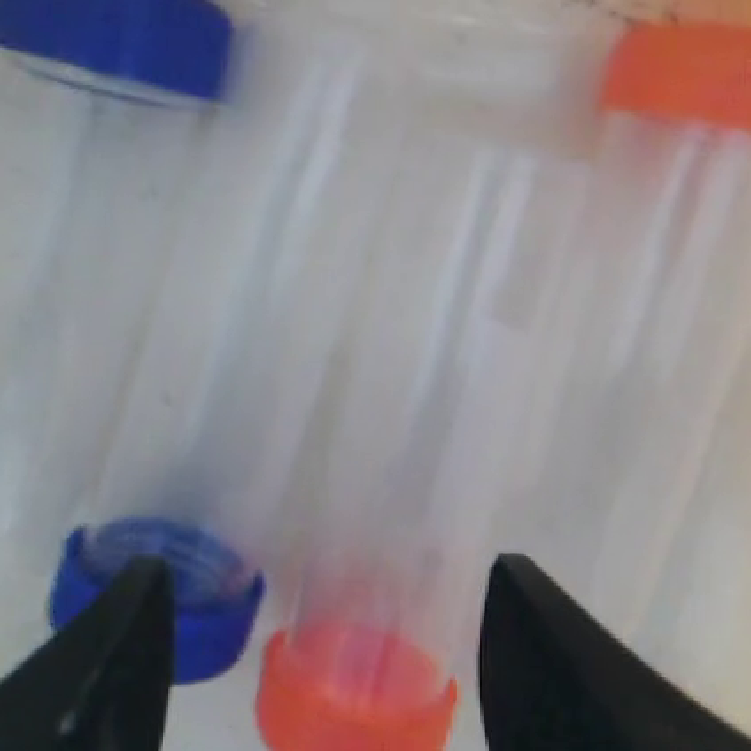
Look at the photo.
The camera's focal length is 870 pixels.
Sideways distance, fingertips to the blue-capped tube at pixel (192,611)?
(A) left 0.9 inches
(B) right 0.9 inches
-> A
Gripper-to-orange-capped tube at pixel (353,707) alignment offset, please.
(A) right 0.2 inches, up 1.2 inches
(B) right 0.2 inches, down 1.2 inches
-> B
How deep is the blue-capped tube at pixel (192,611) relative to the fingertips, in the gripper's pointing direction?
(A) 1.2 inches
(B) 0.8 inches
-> B
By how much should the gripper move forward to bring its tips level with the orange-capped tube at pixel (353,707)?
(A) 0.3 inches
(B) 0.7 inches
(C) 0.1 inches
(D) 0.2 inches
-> B
